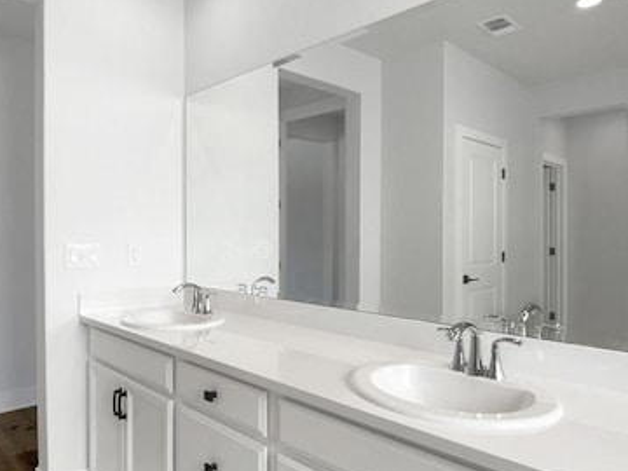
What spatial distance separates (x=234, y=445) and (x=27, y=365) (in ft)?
8.78

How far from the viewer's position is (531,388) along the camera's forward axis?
122 cm

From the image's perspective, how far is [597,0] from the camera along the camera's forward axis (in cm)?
134

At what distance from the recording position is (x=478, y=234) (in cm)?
156

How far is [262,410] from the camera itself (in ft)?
4.25

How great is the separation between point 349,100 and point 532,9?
668 mm

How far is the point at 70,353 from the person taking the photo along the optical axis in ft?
7.18

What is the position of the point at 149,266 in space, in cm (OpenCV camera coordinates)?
(-81, 16, 248)

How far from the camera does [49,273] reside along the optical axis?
7.03 feet

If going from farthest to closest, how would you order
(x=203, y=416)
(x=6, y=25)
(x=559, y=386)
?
(x=6, y=25), (x=203, y=416), (x=559, y=386)

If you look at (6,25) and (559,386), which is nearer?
(559,386)

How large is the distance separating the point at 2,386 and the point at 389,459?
3.24m

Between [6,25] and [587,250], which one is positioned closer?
[587,250]

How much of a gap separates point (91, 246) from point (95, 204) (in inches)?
7.5

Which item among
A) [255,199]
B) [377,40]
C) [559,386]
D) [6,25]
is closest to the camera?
[559,386]

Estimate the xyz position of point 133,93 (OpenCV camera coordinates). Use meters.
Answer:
(-0.86, -0.66, 2.47)

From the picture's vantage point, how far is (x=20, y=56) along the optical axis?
3.45 metres

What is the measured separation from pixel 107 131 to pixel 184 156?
406mm

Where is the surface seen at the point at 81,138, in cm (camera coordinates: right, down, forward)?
(-103, -42, 227)

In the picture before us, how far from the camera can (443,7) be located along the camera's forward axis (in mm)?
1624

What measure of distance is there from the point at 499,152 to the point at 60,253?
1.79 m

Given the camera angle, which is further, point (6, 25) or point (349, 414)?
point (6, 25)

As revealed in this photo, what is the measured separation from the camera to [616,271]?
1264 millimetres
